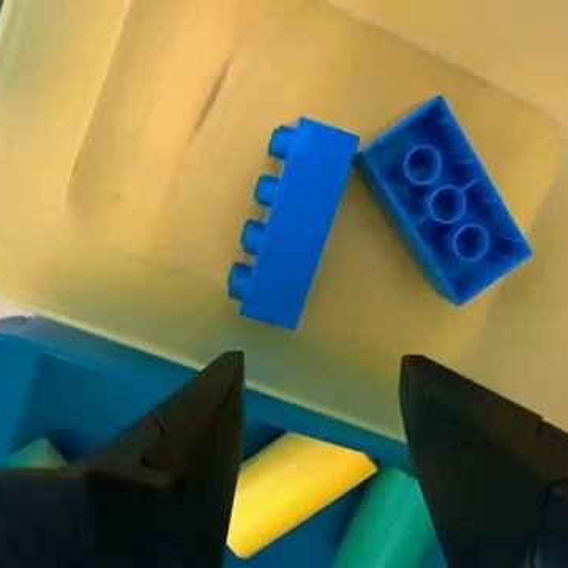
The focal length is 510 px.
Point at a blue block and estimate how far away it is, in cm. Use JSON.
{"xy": [422, 171], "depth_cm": 17.1}
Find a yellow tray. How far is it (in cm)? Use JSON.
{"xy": [141, 89], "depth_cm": 17.7}
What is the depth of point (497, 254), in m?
0.177
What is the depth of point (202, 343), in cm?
19.9
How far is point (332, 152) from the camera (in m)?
0.154
